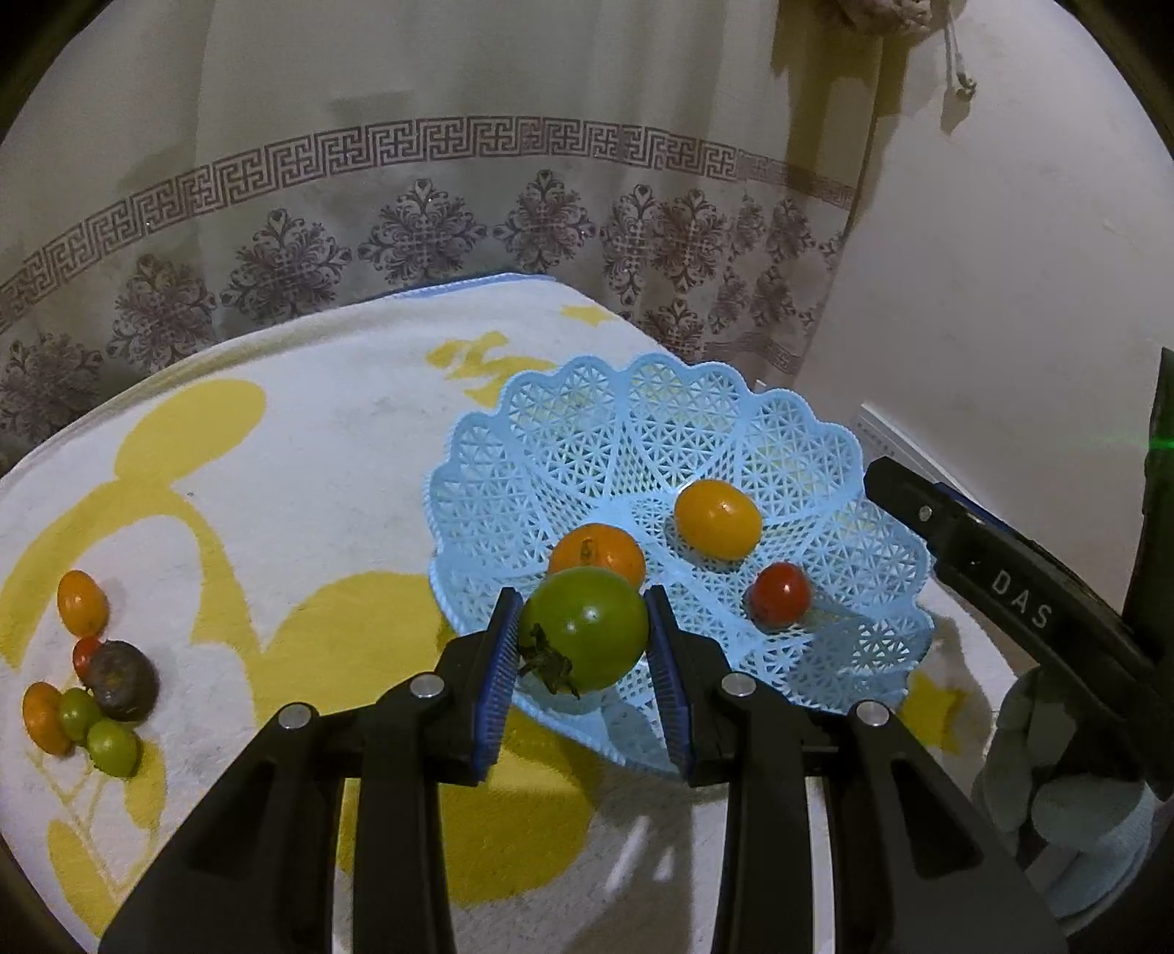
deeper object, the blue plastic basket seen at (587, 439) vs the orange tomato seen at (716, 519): The blue plastic basket.
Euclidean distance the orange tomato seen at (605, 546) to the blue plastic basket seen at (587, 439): 8.1 centimeters.
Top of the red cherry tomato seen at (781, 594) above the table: 2.3 centimeters.
